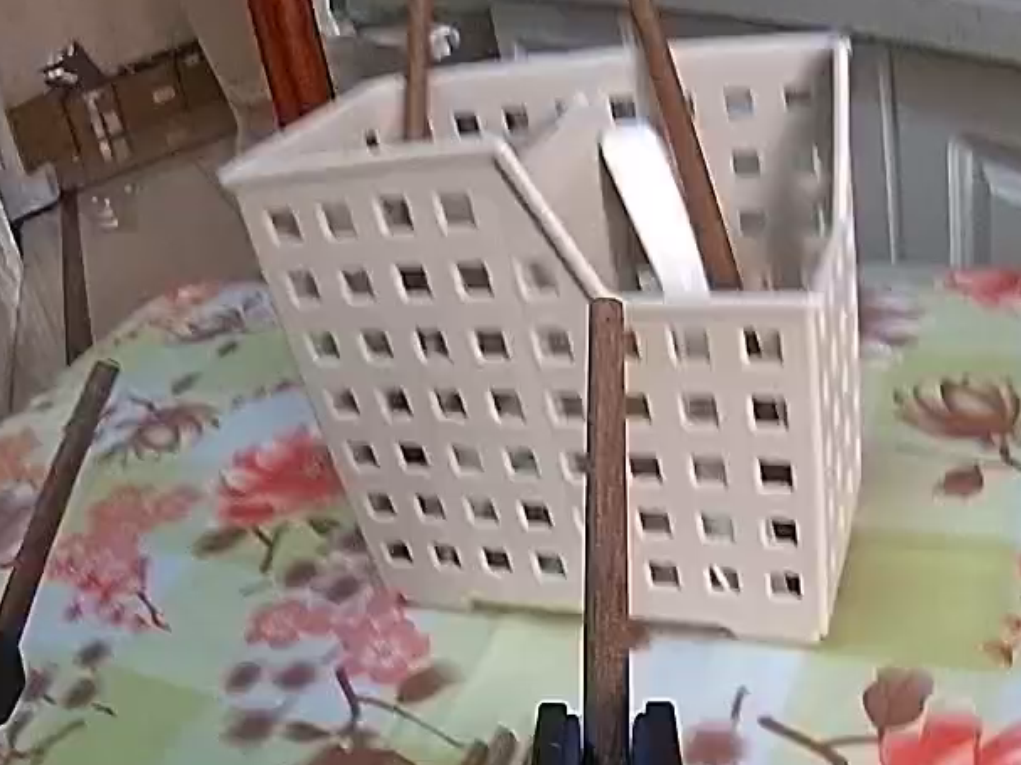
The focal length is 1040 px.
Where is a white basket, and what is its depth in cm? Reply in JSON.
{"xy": [431, 274], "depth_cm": 24.6}
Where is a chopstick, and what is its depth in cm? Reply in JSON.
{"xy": [712, 253], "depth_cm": 27.3}
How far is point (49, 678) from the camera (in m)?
0.33
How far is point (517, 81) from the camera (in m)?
0.29
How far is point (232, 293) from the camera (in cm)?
60.0
